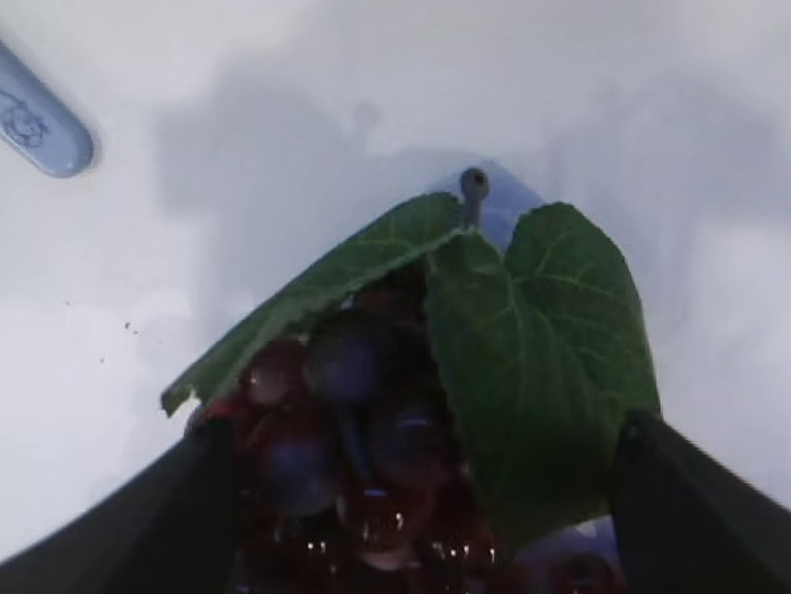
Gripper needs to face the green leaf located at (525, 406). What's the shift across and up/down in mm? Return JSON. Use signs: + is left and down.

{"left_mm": -17, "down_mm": -12}

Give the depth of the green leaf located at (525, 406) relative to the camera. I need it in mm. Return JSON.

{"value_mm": 108}

